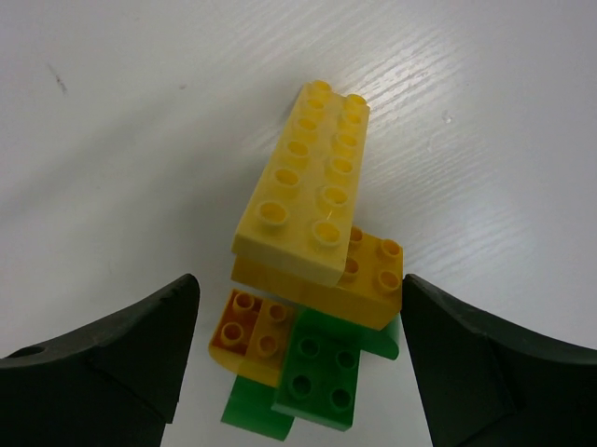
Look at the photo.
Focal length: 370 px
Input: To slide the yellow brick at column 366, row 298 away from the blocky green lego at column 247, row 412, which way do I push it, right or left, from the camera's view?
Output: Right
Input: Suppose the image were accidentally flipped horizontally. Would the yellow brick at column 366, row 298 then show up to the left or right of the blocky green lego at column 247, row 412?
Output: Left
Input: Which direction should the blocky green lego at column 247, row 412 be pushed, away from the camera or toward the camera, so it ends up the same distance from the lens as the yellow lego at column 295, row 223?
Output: Toward the camera
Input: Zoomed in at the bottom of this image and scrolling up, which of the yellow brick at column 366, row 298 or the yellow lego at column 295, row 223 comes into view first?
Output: The yellow brick
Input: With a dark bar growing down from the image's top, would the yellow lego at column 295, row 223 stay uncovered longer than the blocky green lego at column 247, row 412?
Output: No
